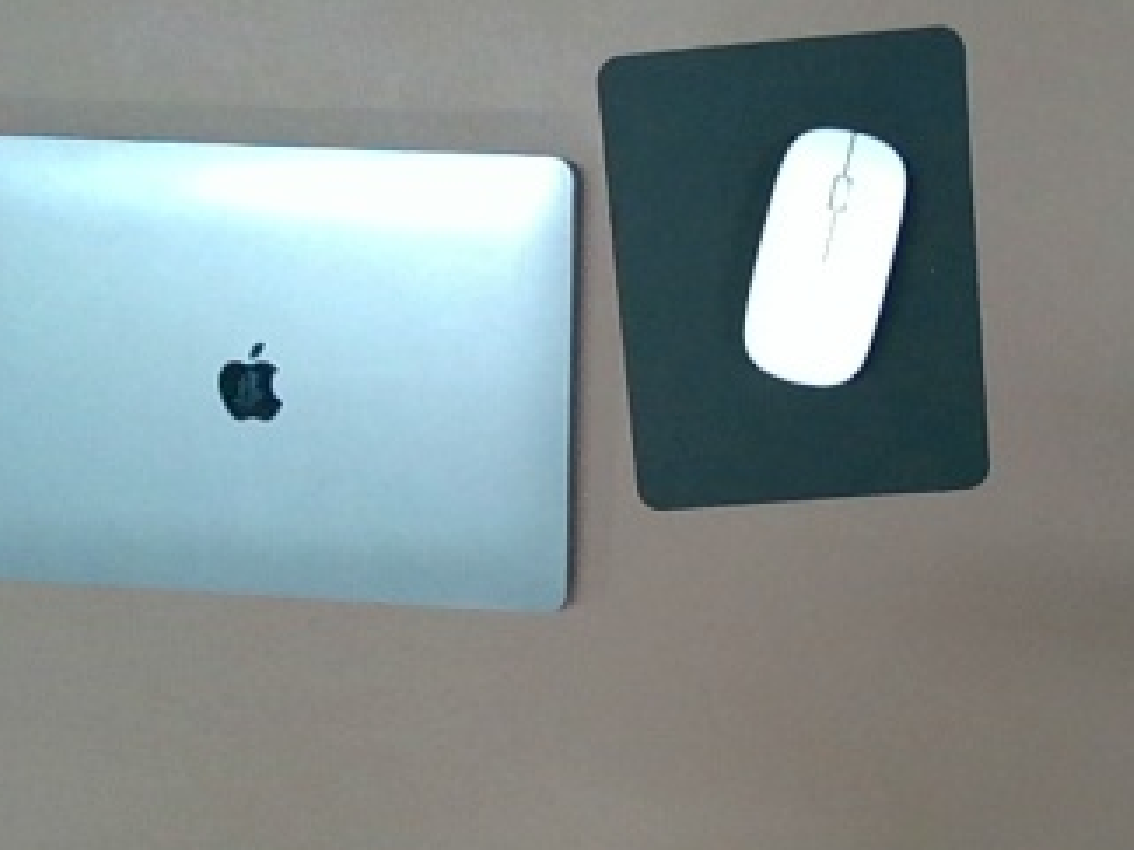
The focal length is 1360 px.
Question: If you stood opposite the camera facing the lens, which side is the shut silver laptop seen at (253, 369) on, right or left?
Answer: right

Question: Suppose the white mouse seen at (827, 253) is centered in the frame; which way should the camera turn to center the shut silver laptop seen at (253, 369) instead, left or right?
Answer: left

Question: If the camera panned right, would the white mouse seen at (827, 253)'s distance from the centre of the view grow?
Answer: no

